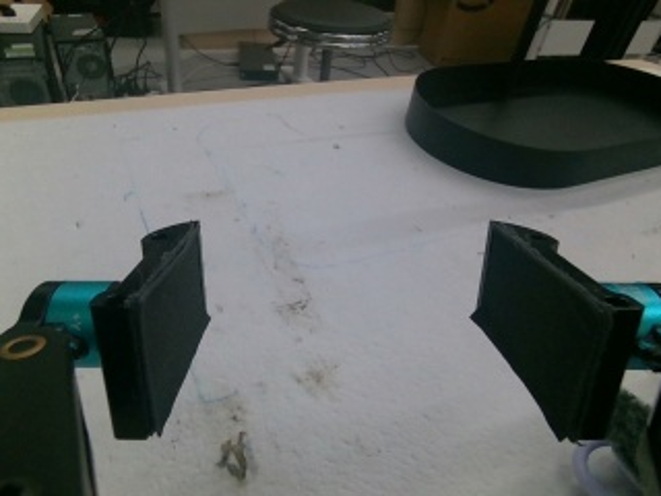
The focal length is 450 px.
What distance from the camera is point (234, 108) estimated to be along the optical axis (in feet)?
1.183

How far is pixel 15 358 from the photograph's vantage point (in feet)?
0.204

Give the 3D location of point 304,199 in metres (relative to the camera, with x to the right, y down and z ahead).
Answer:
(-0.016, -0.030, 0.273)

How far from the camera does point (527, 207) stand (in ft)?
0.978

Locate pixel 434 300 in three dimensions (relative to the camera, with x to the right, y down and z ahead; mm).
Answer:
(50, 26, 222)

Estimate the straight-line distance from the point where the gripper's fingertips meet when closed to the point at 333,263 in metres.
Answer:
0.119

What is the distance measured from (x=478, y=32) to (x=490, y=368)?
271.2 cm

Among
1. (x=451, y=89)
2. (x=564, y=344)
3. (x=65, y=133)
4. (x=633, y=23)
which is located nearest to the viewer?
(x=564, y=344)

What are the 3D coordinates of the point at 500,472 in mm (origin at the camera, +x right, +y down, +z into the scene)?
(60, 79, 161)

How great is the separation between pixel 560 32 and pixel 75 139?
2305mm

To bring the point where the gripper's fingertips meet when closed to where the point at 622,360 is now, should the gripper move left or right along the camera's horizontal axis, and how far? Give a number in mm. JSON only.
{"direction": "right", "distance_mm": 45}

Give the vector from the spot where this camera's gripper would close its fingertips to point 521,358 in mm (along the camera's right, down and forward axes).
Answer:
(37, 15, -18)

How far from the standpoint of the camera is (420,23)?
107.73 inches

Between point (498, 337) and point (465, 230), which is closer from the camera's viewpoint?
point (498, 337)

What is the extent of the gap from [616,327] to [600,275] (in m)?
0.208

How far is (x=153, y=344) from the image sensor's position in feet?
0.250

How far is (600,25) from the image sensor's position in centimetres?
128.1

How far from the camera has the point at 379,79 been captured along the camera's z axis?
0.454 metres

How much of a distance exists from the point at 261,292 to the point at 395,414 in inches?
3.18

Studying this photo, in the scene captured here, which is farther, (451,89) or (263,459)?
(451,89)

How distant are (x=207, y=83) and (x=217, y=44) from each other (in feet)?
1.470

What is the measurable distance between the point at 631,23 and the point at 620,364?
153.5 cm

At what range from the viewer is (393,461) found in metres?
0.158

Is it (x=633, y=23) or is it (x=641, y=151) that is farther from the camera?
(x=633, y=23)

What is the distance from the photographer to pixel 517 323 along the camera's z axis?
9.7 cm

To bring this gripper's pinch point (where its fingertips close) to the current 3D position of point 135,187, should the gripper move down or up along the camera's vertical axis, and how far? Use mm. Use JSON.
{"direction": "up", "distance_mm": 44}

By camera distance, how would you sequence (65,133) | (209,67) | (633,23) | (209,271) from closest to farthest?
(209,271) → (65,133) → (633,23) → (209,67)
